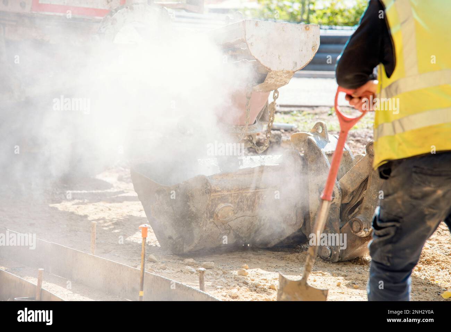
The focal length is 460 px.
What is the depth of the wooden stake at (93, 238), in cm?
336.3
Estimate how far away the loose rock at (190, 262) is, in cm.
369.1
